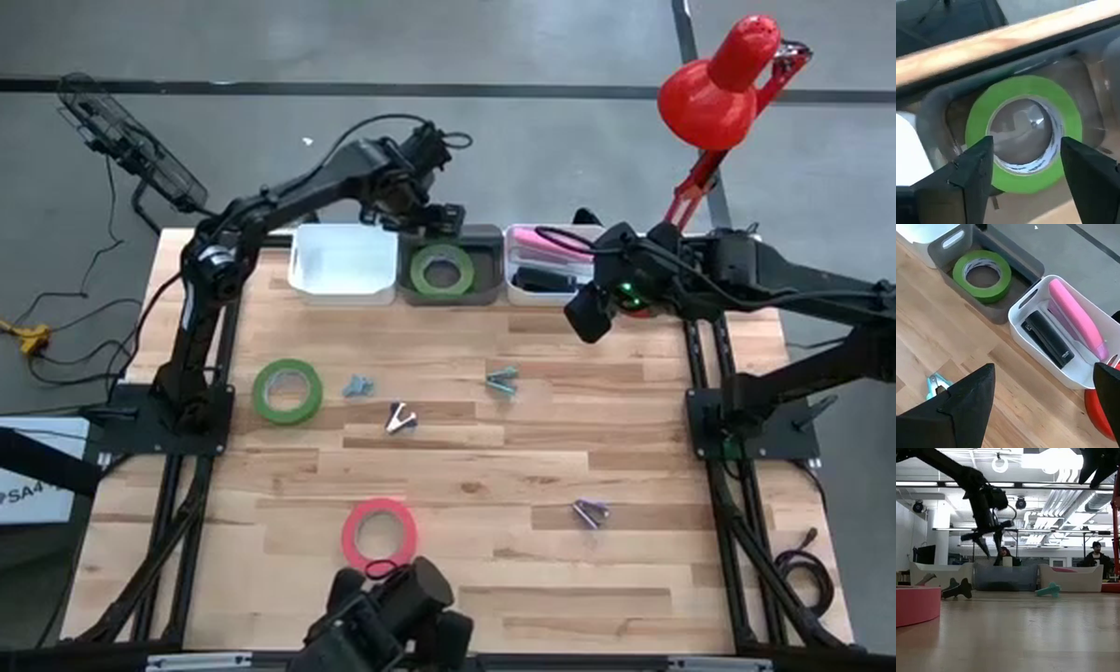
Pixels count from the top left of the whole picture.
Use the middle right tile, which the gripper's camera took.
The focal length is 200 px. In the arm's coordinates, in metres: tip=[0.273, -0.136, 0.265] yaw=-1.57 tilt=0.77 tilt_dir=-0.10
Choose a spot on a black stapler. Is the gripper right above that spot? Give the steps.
Black stapler: at (1048, 339)
Where the gripper would land: (1019, 407)
Gap right in the image ≈ 0.050 m
Gap up in the image ≈ 0.119 m
Image right, in the arm's axes = (cos(yaw), sin(yaw)) = (cos(-1.57), sin(-1.57)) = (0.001, -1.000)
Image up, in the arm's axes = (-sin(yaw), cos(yaw)) = (1.000, 0.001)
Move = gap right * image right + gap up * image up = 0.050 * (0.001, -1.000) + 0.119 * (1.000, 0.001) = (0.119, -0.050) m
Goal = tip + move = (0.273, -0.136) + (0.119, -0.050) = (0.392, -0.186) m
Distance to move = sqrt(0.119^2 + (-0.050)^2) = 0.129 m
Lined up (within 0.02 m)? 0.129 >= 0.02, so no
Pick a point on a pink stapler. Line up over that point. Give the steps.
Pink stapler: at (1075, 317)
Where the gripper would land: (1019, 407)
Gap right in the image ≈ 0.096 m
Gap up in the image ≈ 0.150 m
Image right, in the arm's axes = (cos(yaw), sin(yaw)) = (cos(-1.57), sin(-1.57)) = (0.001, -1.000)
Image up, in the arm's axes = (-sin(yaw), cos(yaw)) = (1.000, 0.001)
Move = gap right * image right + gap up * image up = 0.096 * (0.001, -1.000) + 0.150 * (1.000, 0.001) = (0.150, -0.096) m
Goal = tip + move = (0.273, -0.136) + (0.150, -0.096) = (0.423, -0.232) m
Distance to move = sqrt(0.150^2 + (-0.096)^2) = 0.178 m
Lined up before moving (within 0.02 m)? 0.178 >= 0.02, so no
